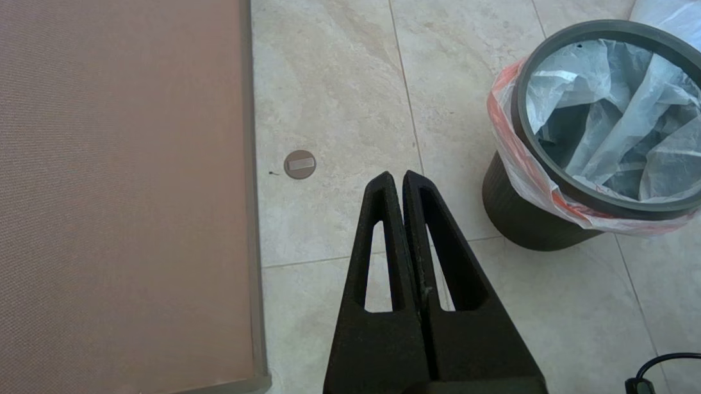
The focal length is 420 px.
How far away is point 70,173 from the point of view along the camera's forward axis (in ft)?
0.918

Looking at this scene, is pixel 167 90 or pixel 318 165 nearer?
pixel 167 90

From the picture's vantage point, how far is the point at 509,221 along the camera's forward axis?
64.9cm

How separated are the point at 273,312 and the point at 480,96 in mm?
555

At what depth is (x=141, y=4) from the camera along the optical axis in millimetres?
425

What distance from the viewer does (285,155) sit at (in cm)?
78.1

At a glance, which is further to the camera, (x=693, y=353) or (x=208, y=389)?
(x=693, y=353)

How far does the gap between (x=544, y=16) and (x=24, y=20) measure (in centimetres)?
91.6

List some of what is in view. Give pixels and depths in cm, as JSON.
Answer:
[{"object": "bin", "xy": [525, 223], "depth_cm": 61.6}]

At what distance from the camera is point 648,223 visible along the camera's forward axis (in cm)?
42.4

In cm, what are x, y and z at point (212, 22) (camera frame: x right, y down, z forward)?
(-21.4, -27.1, 65.6)

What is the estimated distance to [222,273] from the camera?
0.542 meters

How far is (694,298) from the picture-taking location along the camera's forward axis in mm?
643

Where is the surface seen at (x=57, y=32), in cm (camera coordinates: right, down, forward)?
(-20.0, -11.3, 29.2)

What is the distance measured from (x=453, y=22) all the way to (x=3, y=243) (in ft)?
2.859

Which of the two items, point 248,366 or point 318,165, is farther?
point 318,165

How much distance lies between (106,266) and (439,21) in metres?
0.813

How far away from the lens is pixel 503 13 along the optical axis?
2.920 feet
